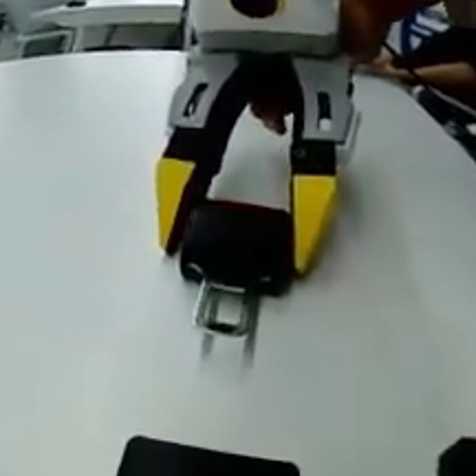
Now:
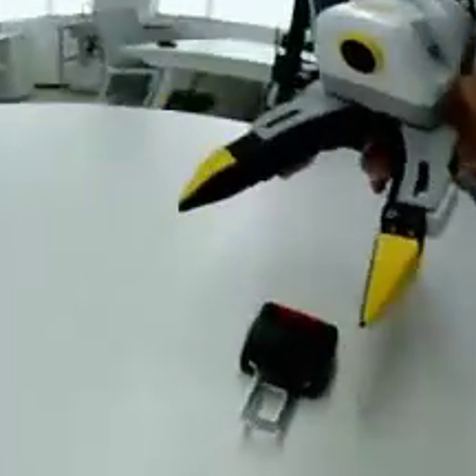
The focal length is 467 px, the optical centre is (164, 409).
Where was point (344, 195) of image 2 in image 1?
hidden
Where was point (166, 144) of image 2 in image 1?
[85, 82]
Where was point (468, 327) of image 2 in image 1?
[420, 202]
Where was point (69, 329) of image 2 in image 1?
[0, 250]
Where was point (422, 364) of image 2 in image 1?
[379, 236]
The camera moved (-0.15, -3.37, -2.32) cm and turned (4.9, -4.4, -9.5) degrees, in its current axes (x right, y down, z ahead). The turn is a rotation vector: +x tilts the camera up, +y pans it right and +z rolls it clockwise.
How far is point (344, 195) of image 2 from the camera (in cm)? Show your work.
Match in image 1: hidden, so can't triangulate
Depth by eye ≈ 48.3 cm
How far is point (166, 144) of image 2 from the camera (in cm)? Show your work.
Match in image 1: (85, 82)
Lens distortion: too large to triangulate
Depth by eye ≈ 56.1 cm
